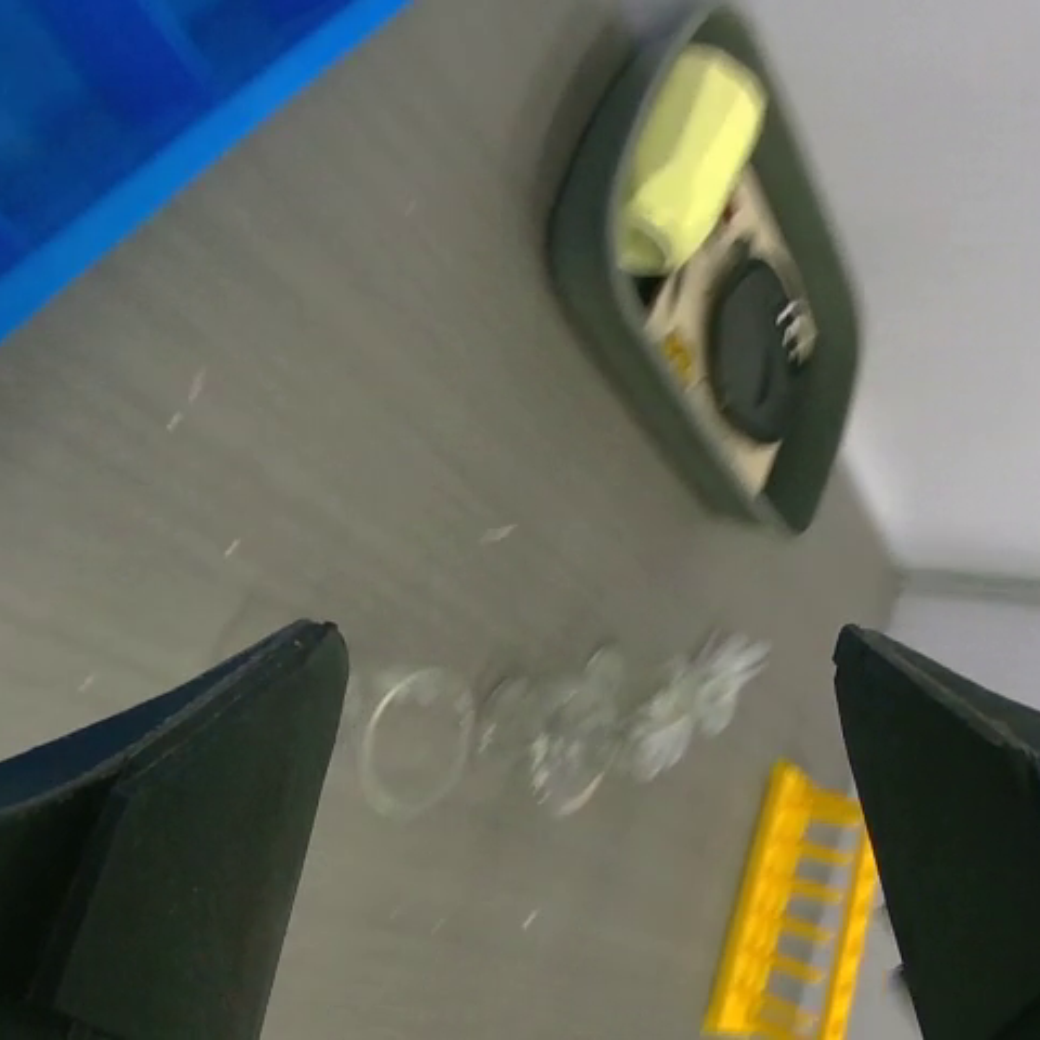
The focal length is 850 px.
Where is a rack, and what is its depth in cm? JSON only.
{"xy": [789, 898], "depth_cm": 79.7}
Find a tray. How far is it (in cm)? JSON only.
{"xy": [583, 237], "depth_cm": 46.2}
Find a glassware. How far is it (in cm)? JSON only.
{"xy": [583, 726], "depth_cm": 54.7}
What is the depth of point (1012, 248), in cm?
63.1
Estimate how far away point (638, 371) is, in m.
0.523
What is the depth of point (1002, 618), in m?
1.028
